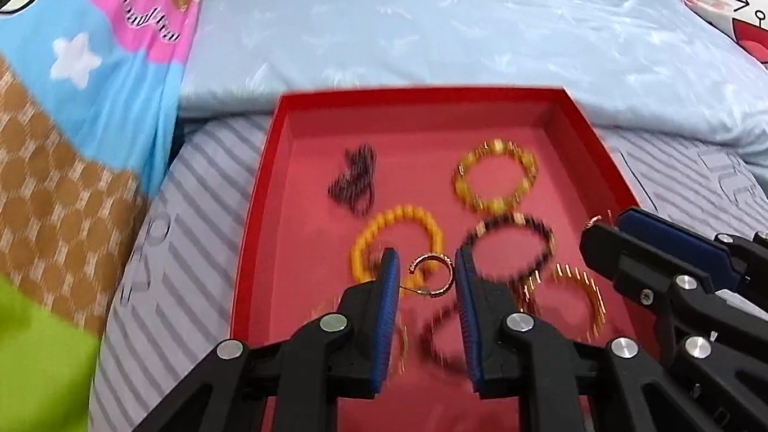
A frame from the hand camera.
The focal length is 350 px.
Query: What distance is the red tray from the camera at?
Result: ~22.2 centimeters
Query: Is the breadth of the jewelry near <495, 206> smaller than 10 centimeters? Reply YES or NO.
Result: YES
